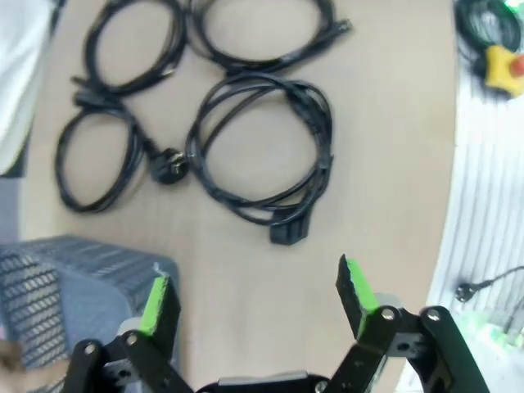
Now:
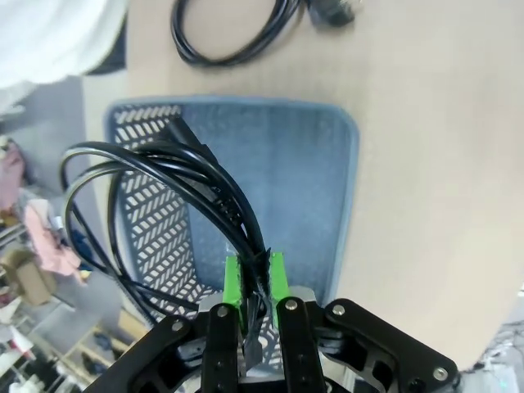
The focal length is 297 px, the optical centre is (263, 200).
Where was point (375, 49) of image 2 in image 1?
[203, 205]
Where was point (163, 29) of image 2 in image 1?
[49, 169]
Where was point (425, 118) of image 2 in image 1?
[251, 267]
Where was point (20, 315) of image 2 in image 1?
out of view
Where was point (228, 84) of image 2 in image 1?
[91, 228]
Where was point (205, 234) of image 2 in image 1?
hidden
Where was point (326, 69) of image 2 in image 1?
[163, 223]
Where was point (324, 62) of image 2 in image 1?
[161, 217]
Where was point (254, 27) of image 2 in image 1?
[110, 180]
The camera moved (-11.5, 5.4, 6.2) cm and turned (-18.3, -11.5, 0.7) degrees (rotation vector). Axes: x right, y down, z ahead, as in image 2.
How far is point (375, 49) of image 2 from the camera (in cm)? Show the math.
Match in image 1: (203, 205)
Lens distortion: too large to triangulate
Depth by eye: about 26.0 cm
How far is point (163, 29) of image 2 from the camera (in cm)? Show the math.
Match in image 1: (49, 169)
Lens distortion: too large to triangulate
Depth by eye: about 31.8 cm
